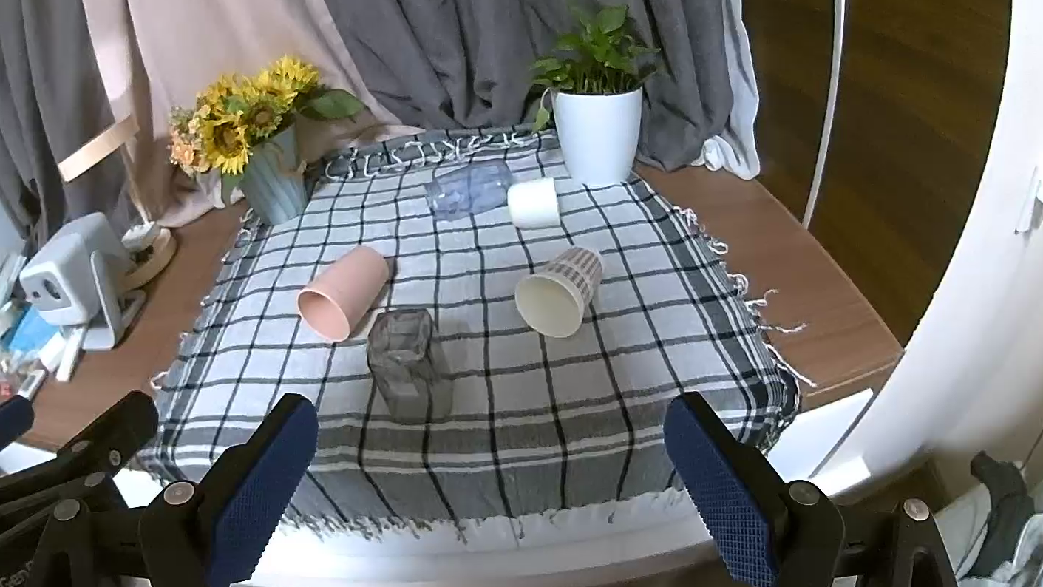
**Question:** Edge to edge, how wide is the houndstooth paper cup at (551, 297)?
**Answer:** 6.3 cm

**Question:** The houndstooth paper cup at (551, 297) — how long is it?
**Answer:** 9.7 cm

**Question:** distance camera the white plant pot
**Answer:** 62.6 cm

**Question:** depth check: the sunflower vase at (271, 180) vs the cloth at (555, 424), which is farther
**Answer:** The sunflower vase

